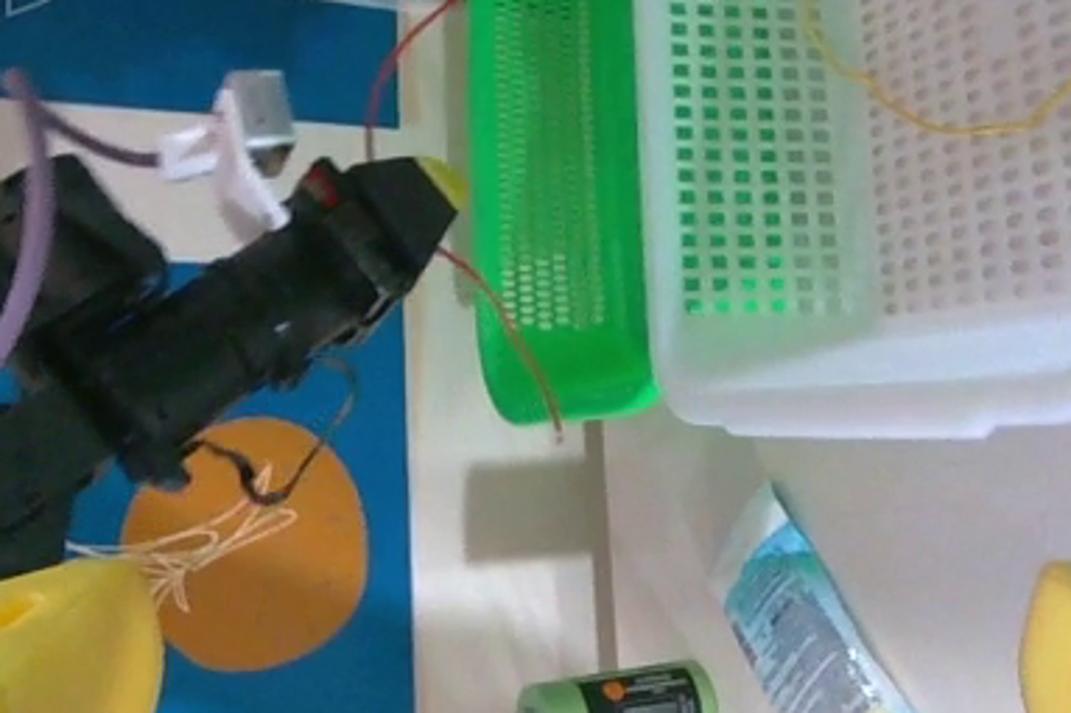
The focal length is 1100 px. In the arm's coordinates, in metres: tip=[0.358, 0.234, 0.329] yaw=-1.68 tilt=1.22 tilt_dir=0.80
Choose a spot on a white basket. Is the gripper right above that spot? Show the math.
White basket: pixel (871, 278)
Spot straight below the gripper: right of the image
Error right in the image ≈ -0.324 m
Error up in the image ≈ 0.073 m
Image right, in the arm's axes = (cos(yaw), sin(yaw)) = (cos(-1.68), sin(-1.68)) = (-0.109, -0.994)
Image up, in the arm's axes = (-sin(yaw), cos(yaw)) = (0.994, -0.109)
Move = error right × image right + error up × image up = -0.324 × (-0.109, -0.994) + 0.073 × (0.994, -0.109) = (0.108, 0.314) m
New position = tip + move = (0.358, 0.234) + (0.108, 0.314) = (0.466, 0.548) m
Length of the move = √(0.108² + 0.314²) = 0.332 m
Lined up (within 0.02 m)? 0.332 ≥ 0.02, so no
